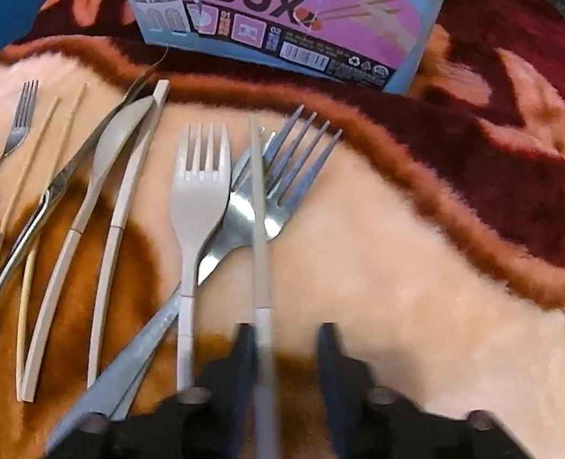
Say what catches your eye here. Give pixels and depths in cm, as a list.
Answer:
- steel fork [277,192]: 14.3 cm
- grey knife handle [130,372]: 11.7 cm
- beige knife [77,224]: 13.6 cm
- beige plastic fork [195,198]: 14.2 cm
- pale slim utensil handle [262,307]: 12.6 cm
- plush blanket [446,279]: 12.9 cm

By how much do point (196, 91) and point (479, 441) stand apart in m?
0.193

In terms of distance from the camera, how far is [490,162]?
0.148 metres

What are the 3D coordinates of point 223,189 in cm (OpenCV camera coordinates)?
(-2.6, -1.7, 14.2)

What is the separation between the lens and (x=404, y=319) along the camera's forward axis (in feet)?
0.408

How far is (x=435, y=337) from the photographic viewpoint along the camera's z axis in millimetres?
121

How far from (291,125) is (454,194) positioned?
0.085m

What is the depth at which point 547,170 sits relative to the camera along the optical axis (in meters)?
0.145

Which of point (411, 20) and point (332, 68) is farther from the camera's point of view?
point (332, 68)

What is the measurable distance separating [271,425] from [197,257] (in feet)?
0.235

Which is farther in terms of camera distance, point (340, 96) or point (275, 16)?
point (340, 96)

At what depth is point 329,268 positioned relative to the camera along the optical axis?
0.436 feet

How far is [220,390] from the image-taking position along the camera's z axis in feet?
0.266

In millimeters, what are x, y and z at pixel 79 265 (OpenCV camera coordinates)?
(-96, 16, 136)

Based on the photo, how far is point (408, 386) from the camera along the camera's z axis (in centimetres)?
11.5

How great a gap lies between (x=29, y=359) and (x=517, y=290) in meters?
0.232

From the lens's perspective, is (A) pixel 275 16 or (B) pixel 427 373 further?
(A) pixel 275 16

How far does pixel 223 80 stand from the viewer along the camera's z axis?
0.173 m
